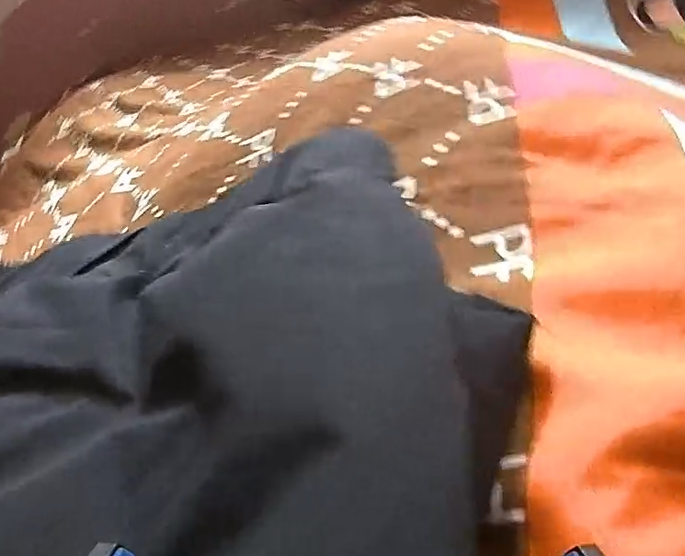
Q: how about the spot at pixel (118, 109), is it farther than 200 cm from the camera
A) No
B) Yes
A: A)
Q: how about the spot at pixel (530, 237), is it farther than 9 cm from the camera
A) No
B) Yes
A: B)
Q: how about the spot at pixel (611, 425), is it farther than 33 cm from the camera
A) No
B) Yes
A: A)
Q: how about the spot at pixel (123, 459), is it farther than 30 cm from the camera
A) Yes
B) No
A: B)
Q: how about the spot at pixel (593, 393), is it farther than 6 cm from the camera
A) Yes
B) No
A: A)
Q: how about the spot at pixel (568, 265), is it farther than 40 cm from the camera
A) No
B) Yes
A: A)
